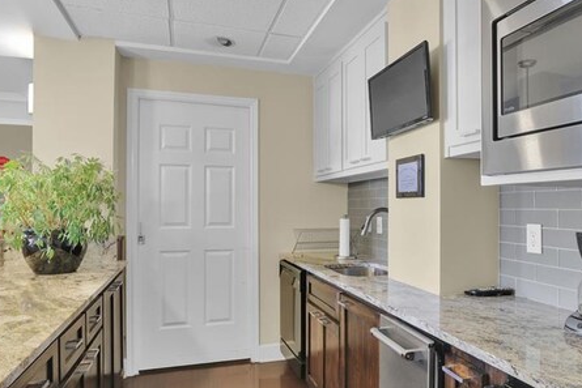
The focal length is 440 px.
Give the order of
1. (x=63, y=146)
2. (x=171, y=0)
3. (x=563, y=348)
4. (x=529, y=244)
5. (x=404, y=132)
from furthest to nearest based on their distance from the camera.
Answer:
1. (x=63, y=146)
2. (x=171, y=0)
3. (x=404, y=132)
4. (x=529, y=244)
5. (x=563, y=348)

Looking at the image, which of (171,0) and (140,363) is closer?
(171,0)

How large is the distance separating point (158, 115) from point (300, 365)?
226 cm

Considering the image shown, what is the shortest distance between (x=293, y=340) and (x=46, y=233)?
180 centimetres

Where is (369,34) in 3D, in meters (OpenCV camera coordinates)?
(0.51, -1.03, 2.82)

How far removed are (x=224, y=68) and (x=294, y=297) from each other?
6.61 feet

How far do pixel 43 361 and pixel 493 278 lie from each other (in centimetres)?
179

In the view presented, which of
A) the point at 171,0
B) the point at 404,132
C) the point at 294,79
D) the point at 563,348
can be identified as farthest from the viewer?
the point at 294,79

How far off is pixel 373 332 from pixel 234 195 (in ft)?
7.53

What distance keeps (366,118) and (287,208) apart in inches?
54.7

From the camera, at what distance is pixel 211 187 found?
3836 millimetres

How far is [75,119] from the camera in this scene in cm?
331

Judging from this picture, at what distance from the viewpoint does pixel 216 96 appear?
3.85m

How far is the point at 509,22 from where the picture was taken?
1.35 metres

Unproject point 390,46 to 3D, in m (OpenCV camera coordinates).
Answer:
(0.57, -0.84, 2.47)

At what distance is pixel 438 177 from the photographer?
1.97 m

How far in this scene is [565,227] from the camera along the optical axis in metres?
1.63

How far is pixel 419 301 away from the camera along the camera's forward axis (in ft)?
6.02

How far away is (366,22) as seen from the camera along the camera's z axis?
2.80 metres

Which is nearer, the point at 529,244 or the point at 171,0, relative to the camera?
the point at 529,244

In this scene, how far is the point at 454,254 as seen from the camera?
1.95 meters

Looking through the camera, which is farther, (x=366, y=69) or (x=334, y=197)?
(x=334, y=197)

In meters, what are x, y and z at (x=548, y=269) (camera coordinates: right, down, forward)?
(1.05, 0.31, 1.70)
